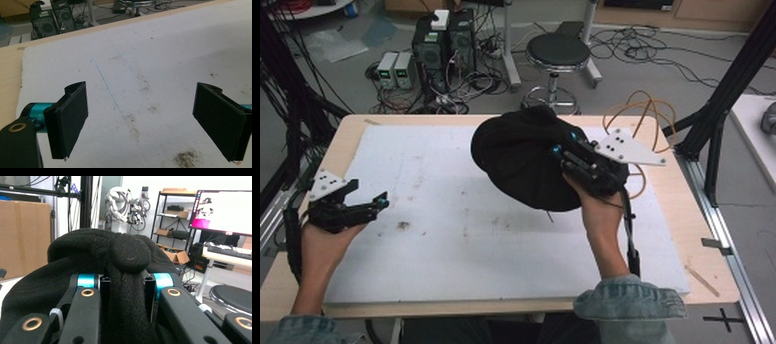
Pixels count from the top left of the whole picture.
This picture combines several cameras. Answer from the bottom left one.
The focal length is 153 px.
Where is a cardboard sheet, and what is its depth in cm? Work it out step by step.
Position in the image: (9, 239)
Edges: (10, 201), (14, 277)
Apparent span = sqrt((14 - 10)^2 + (277 - 201)^2) = 76 px
Physical span ≈ 80.1 cm
Depth = focal length * physical span / apparent span = 153 * 80.1 / 76 = 161.3 cm
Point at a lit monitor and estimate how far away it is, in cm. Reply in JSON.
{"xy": [224, 210], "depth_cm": 137.9}
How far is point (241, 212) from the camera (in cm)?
131.5
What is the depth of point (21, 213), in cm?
161.0
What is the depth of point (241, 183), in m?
2.334
